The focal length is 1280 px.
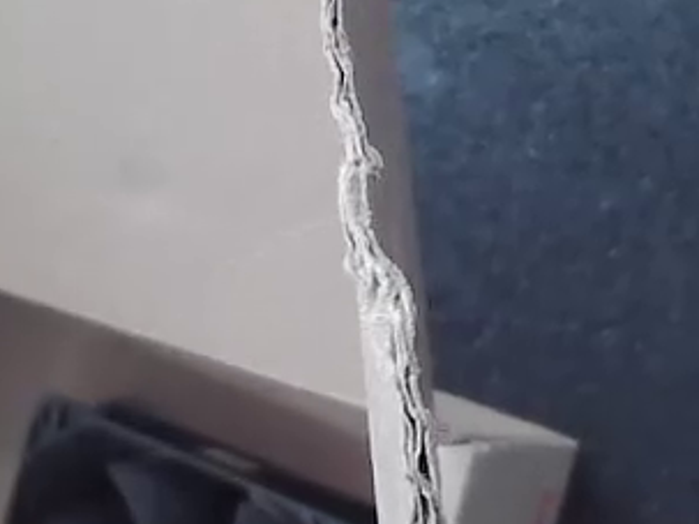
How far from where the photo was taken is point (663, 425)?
0.909 ft

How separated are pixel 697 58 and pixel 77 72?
0.157 m

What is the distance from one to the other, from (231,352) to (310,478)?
3.63 inches

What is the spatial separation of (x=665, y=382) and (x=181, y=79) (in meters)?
0.146

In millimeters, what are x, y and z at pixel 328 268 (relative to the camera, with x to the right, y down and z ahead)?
(-3, 1, 194)

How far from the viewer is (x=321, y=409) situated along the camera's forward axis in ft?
1.002

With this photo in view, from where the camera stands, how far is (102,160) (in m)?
0.202

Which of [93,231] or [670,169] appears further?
[670,169]

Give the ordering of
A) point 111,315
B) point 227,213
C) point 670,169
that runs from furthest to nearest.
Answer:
1. point 670,169
2. point 111,315
3. point 227,213

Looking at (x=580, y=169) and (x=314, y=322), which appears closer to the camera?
(x=314, y=322)

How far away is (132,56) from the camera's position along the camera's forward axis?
0.182 meters

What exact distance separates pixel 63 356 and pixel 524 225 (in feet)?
0.422

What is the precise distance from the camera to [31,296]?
0.239 m

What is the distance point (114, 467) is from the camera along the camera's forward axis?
293mm

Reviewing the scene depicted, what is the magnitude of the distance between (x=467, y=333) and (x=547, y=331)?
0.019 m

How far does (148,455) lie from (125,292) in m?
0.079

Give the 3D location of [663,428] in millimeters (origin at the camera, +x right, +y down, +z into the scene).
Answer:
(70, 37, 277)

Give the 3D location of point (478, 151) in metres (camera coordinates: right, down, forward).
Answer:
(0.031, -0.027, 0.303)

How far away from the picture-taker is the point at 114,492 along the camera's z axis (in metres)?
0.297

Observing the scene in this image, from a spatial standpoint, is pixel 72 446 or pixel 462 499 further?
pixel 72 446

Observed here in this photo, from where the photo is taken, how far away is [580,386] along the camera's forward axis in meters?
0.285

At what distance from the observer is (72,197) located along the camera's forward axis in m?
0.212

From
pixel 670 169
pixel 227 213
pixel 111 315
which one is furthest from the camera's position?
pixel 670 169
